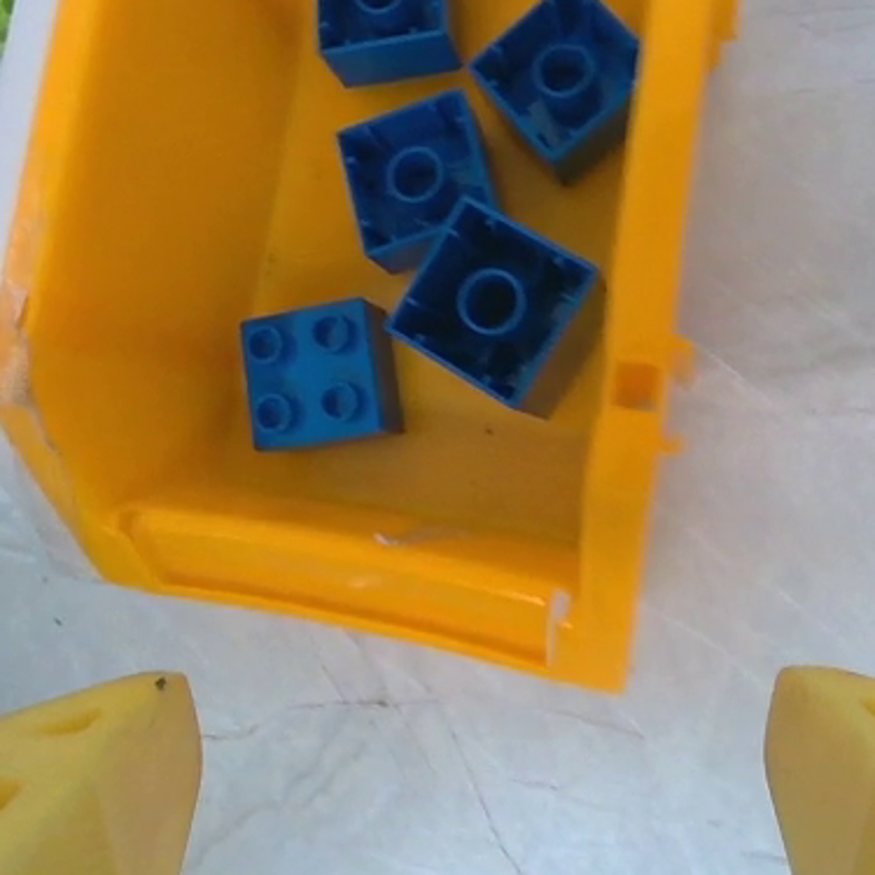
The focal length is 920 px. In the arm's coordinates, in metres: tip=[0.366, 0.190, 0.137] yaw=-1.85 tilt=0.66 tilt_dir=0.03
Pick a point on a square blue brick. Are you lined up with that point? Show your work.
Square blue brick: at (318, 360)
Where the gripper would land if lowered straight down: (576, 633)
Error right in the picture ≈ -0.060 m
Error up in the picture ≈ 0.058 m
Picture right, in the arm's axes = (cos(yaw), sin(yaw)) = (cos(-1.85), sin(-1.85)) = (-0.276, -0.961)
Picture up, in the arm's axes = (-sin(yaw), cos(yaw)) = (0.961, -0.276)
Move = error right · picture right + error up · picture up = -0.060 · (-0.276, -0.961) + 0.058 · (0.961, -0.276) = (0.072, 0.042) m
Goal = tip + move = (0.366, 0.190) + (0.072, 0.042) = (0.438, 0.232) m
Length of the move = √(0.072² + 0.042²) = 0.083 m
Lined up (within 0.02 m)? 0.083 ≥ 0.02, so no
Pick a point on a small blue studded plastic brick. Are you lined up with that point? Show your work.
Small blue studded plastic brick: at (386, 15)
Where the gripper would land if lowered straight down: (576, 633)
Error right in the picture ≈ -0.042 m
Error up in the picture ≈ 0.140 m
Picture right, in the arm's axes = (cos(yaw), sin(yaw)) = (cos(-1.85), sin(-1.85)) = (-0.276, -0.961)
Picture up, in the arm's axes = (-sin(yaw), cos(yaw)) = (0.961, -0.276)
Move = error right · picture right + error up · picture up = -0.042 · (-0.276, -0.961) + 0.140 · (0.961, -0.276) = (0.146, 0.002) m
Goal = tip + move = (0.366, 0.190) + (0.146, 0.002) = (0.512, 0.192) m
Length of the move = √(0.146² + 0.002²) = 0.146 m
Lined up (within 0.02 m)? 0.146 ≥ 0.02, so no
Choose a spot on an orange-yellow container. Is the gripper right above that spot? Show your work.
Orange-yellow container: at (183, 208)
Where the gripper would land if lowered straight down: (576, 633)
Error right in the picture ≈ -0.084 m
Error up in the picture ≈ 0.090 m
Picture right, in the arm's axes = (cos(yaw), sin(yaw)) = (cos(-1.85), sin(-1.85)) = (-0.276, -0.961)
Picture up, in the arm's axes = (-sin(yaw), cos(yaw)) = (0.961, -0.276)
Move = error right · picture right + error up · picture up = -0.084 · (-0.276, -0.961) + 0.090 · (0.961, -0.276) = (0.110, 0.056) m
Goal = tip + move = (0.366, 0.190) + (0.110, 0.056) = (0.476, 0.246) m
Length of the move = √(0.110² + 0.056²) = 0.123 m
Lined up (within 0.02 m)? 0.123 ≥ 0.02, so no
